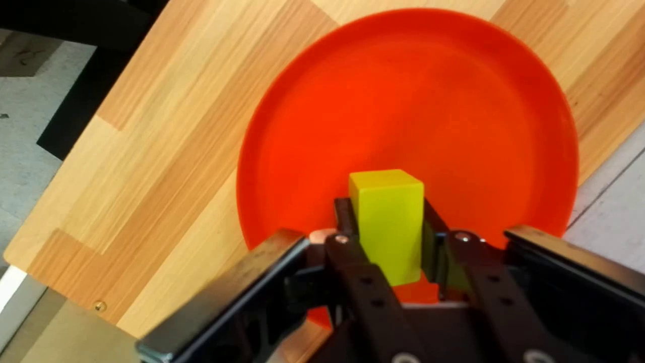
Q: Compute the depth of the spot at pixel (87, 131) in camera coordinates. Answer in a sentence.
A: I'd estimate 0.20 m.
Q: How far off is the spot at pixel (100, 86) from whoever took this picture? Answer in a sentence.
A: It's 0.70 m away.
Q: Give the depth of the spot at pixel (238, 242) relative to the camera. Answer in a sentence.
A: I'd estimate 0.22 m.
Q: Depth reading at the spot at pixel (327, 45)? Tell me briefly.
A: Roughly 0.19 m.
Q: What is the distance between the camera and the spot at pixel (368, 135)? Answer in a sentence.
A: The camera is 0.21 m from the spot at pixel (368, 135).
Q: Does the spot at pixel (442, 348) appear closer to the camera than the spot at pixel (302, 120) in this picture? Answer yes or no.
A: Yes.
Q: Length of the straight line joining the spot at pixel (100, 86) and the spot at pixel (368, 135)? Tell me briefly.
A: About 0.68 m, straight-line.
